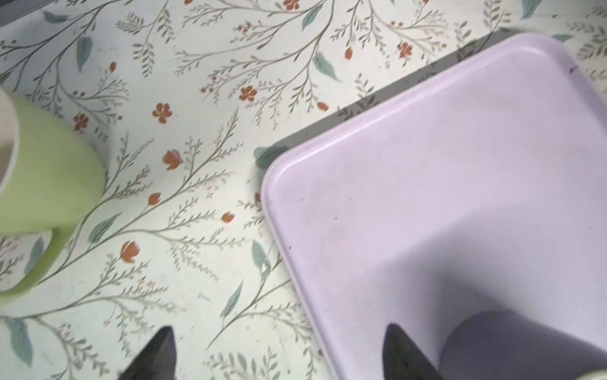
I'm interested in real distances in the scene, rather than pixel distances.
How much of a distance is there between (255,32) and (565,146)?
0.26m

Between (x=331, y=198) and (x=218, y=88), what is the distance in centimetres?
12.8

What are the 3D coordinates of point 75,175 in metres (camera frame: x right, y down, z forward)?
(-0.153, -0.009, 0.209)

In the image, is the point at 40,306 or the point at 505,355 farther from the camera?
the point at 40,306

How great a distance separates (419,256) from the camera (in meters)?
0.26

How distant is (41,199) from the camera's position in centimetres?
18.3

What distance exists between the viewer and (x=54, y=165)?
0.19 metres

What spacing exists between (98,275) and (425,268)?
0.25 m

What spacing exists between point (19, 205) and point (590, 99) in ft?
1.30

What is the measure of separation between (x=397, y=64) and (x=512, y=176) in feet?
0.39

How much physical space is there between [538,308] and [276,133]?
22.2 cm

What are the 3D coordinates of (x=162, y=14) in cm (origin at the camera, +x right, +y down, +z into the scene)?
(-12.8, -14.9, 27.6)

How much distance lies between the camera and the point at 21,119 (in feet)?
0.53

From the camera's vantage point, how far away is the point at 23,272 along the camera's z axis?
0.25 metres

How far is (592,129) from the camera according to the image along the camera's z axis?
0.887 feet

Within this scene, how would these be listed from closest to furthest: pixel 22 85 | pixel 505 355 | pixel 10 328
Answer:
pixel 505 355 → pixel 10 328 → pixel 22 85

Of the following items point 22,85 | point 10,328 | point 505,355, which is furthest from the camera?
point 22,85

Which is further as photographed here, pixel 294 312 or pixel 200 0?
pixel 200 0

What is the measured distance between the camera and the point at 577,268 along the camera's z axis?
0.846ft

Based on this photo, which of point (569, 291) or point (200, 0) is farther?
point (200, 0)

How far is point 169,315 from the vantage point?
9.75 inches

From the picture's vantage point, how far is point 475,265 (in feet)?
0.84

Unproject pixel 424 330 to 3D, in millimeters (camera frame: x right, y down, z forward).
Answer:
(84, 91, 250)
